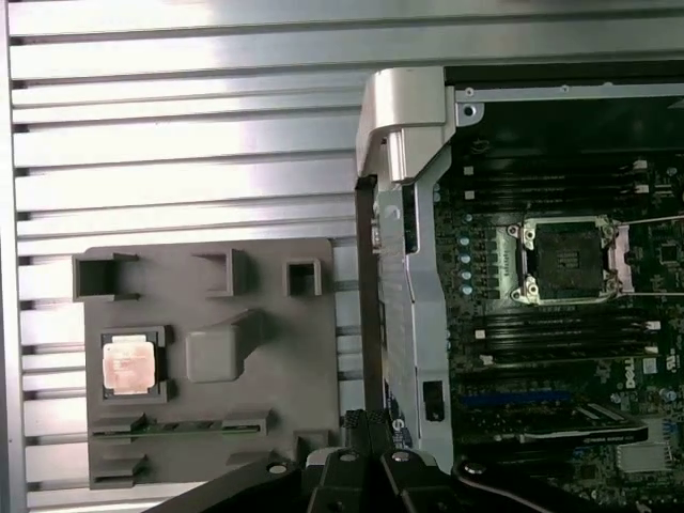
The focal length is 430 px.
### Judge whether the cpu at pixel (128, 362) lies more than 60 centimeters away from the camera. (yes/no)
no

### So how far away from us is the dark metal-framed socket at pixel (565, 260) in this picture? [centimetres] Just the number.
36.4

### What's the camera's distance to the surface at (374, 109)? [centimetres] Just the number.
22.0

